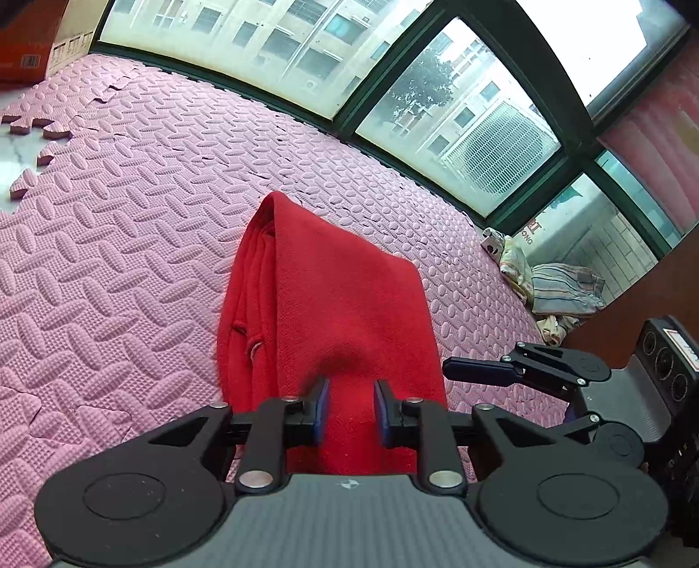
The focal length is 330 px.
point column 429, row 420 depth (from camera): 0.09 meters
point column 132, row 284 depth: 0.18 meters
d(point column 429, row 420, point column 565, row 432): 0.13 meters
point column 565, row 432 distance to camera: 0.15 meters
